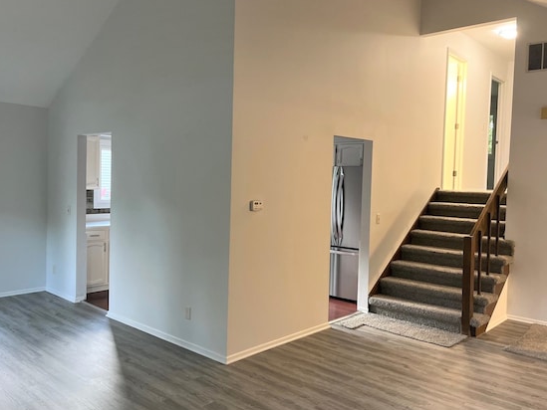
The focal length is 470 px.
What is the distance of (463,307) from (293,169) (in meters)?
2.12

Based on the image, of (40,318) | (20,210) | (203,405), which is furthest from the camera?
(20,210)

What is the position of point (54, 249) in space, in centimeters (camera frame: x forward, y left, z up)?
(586, 274, -55)

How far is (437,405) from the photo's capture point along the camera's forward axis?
3191 millimetres

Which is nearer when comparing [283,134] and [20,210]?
[283,134]

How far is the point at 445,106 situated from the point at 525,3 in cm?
158

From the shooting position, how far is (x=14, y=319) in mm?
4790

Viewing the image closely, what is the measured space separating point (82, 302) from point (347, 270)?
3.16 meters

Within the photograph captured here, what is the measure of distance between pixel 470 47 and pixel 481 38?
0.22 metres

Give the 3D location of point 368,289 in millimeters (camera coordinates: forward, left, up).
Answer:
(5314, -1061, -943)

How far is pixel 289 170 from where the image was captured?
4.18 metres

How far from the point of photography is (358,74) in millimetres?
4865

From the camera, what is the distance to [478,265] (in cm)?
473

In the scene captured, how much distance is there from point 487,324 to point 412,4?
12.2ft

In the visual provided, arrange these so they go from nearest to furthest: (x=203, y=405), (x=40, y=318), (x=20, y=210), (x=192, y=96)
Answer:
(x=203, y=405), (x=192, y=96), (x=40, y=318), (x=20, y=210)

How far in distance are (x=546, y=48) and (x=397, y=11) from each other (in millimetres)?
1613

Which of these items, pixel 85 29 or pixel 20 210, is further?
pixel 20 210

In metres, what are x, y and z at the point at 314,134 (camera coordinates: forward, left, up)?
(4.39, -0.38, 0.66)

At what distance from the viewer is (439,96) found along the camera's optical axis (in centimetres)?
620

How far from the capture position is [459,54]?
668cm

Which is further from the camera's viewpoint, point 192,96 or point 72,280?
point 72,280

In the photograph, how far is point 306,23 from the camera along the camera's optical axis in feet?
13.9

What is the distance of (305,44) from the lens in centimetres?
424
